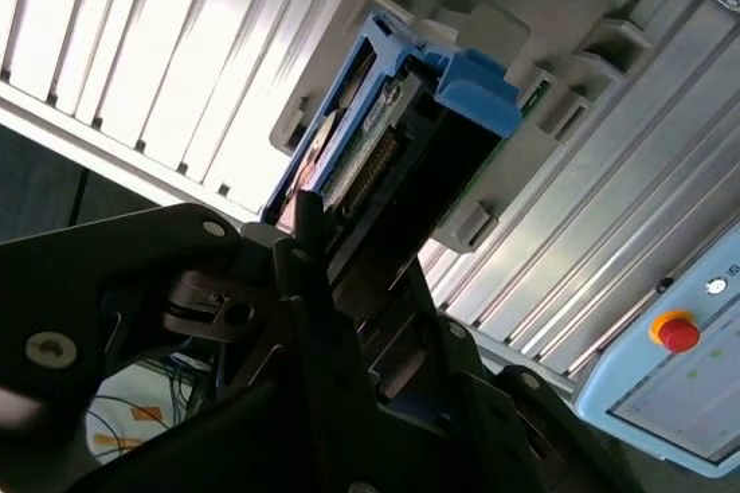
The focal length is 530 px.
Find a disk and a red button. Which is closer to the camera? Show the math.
Disk: at (411, 129), depth ≈ 12.3 cm
Red button: at (680, 332), depth ≈ 45.5 cm
Depths: 12.3 < 45.5
Closer: disk
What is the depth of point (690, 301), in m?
0.460
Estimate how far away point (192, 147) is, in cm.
45.4
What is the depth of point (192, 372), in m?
1.413
